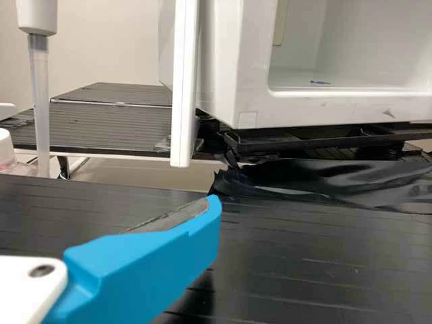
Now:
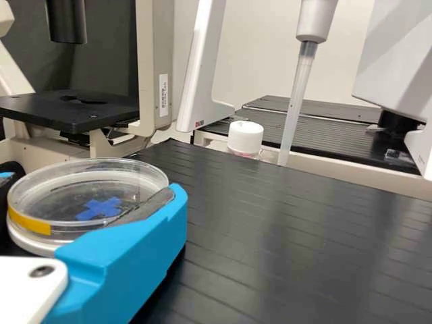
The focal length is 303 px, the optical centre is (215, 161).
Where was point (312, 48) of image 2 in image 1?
[41, 41]
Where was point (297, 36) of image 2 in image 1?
[20, 28]
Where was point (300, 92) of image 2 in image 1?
[42, 90]
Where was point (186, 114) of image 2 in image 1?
out of view
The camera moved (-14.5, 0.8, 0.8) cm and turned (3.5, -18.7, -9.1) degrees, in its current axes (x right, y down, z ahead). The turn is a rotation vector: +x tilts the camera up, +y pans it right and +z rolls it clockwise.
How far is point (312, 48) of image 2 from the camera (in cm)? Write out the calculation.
Match in image 1: (41, 41)
Lens distortion: small
Without the rotation = (41, 41) rotated by (-3.5, 18.7, 9.1) degrees = (173, 58)
Parallax in x = 173 - 312 = -139 px
Pixels from centre = 173 - 215 = -42 px
Depth = (focal length * move right - pixels from centre * move ahead) / parallax = (303 * (-14.5) - (-42) * 0.8) / (-139) = (-4393.5 - (-33.6)) / (-139) = -4359.9 / (-139) = 31.4 cm
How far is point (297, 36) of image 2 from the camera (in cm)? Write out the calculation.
Match in image 1: (20, 28)
Lens distortion: small
Without the rotation = (20, 28) rotated by (-3.5, 18.7, 9.1) degrees = (159, 47)
Parallax in x = 159 - 297 = -138 px
Pixels from centre = 159 - 215 = -56 px
Depth = (focal length * move right - pixels from centre * move ahead) / parallax = (303 * (-14.5) - (-56) * 0.8) / (-138) = (-4393.5 - (-44.8)) / (-138) = -4348.7 / (-138) = 31.5 cm
